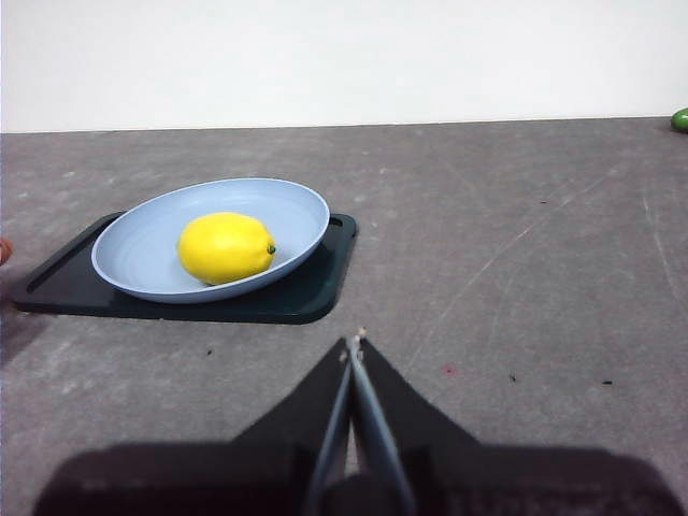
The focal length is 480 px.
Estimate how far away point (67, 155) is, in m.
0.72
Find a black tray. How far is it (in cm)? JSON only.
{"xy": [66, 285], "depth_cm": 40.4}
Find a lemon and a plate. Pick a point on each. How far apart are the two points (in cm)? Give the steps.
Lemon: pixel (223, 246), depth ~ 35.0 cm
Plate: pixel (134, 258), depth ~ 41.8 cm
Difference in the image plane ~ 9.4 cm
Depth difference = 41.8 - 35.0 = 6.8 cm
Total distance = sqrt(difference in the image plane**2 + depth difference**2) = sqrt(9.4**2 + 6.8**2) = 11.6 cm
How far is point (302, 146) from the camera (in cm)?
68.7
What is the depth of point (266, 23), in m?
0.71
